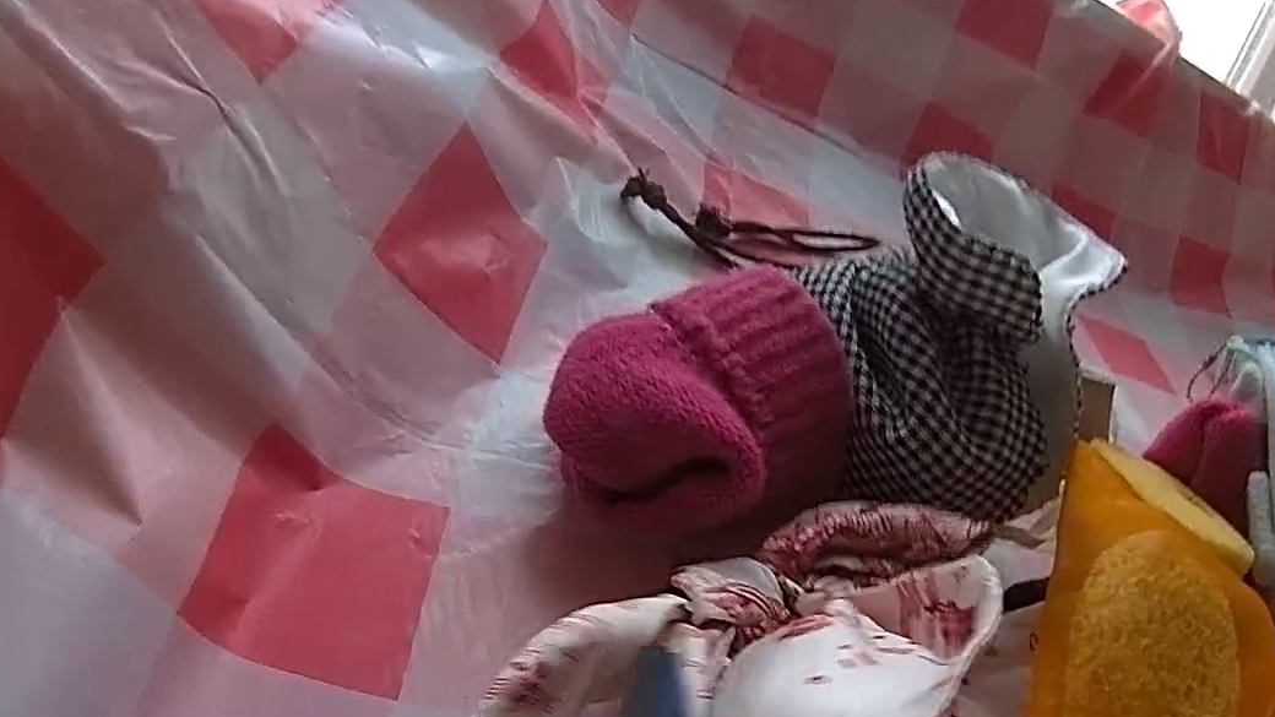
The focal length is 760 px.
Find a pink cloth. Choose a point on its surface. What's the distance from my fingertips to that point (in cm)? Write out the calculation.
Where the fingertips would meet: at (700, 669), depth ≈ 13.1 cm
Pink cloth: at (699, 408), depth ≈ 16.3 cm
Ahead = object depth − fingertip depth = 16.3 − 13.1 = 3.2 cm
Right of the fingertips ≈ 0.0 cm
Down from the fingertips ≈ -4.8 cm
Total distance = √(ahead² + right² + down²) = √(3.2² + 0.0² + (-4.8)²) = 5.8 cm
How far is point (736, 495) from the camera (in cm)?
17.0
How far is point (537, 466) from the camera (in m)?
0.201
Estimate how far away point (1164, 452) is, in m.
0.247
